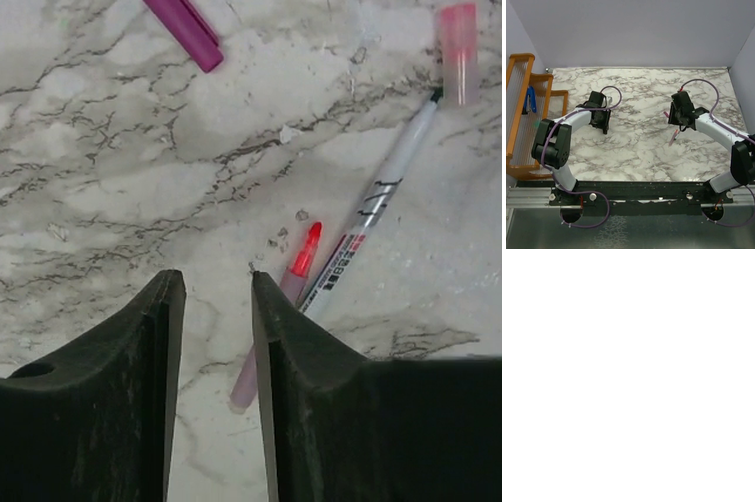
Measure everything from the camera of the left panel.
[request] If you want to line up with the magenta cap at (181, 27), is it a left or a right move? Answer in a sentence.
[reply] In the photo, the magenta cap at (181, 27) is found to the left of the gripper.
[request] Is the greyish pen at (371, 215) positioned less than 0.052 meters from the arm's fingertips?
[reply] No
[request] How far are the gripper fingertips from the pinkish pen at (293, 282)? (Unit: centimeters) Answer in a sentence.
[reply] The Euclidean distance from the gripper fingertips to the pinkish pen at (293, 282) is 7.3 centimeters.
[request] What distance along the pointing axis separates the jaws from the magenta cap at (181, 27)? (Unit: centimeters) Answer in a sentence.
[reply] Moving straight along its axis, the tool tip reaches the level of the magenta cap at (181, 27) after 10.4 centimeters.
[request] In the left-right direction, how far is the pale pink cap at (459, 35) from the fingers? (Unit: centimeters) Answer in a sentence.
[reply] The lateral move that lines the hand up with the pale pink cap at (459, 35) is 9.8 centimeters to the right.
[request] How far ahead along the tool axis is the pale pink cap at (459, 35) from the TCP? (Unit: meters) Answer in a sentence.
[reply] The along-axis distance from the fingertips to the pale pink cap at (459, 35) works out to 0.096 meters.
